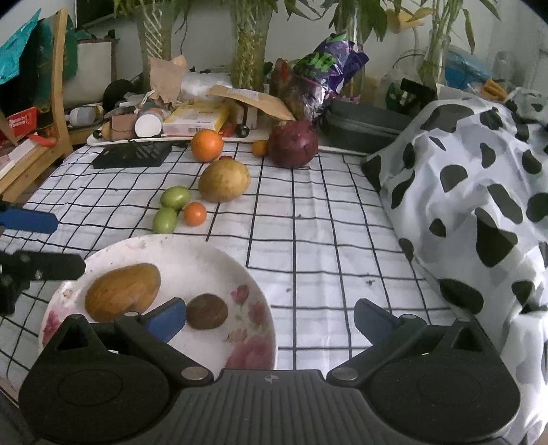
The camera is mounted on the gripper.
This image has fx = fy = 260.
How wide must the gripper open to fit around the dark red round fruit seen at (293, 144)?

79mm.

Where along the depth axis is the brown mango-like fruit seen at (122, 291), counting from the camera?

174mm.

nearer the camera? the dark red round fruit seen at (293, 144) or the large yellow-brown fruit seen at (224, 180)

The large yellow-brown fruit.

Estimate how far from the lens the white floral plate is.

227mm.

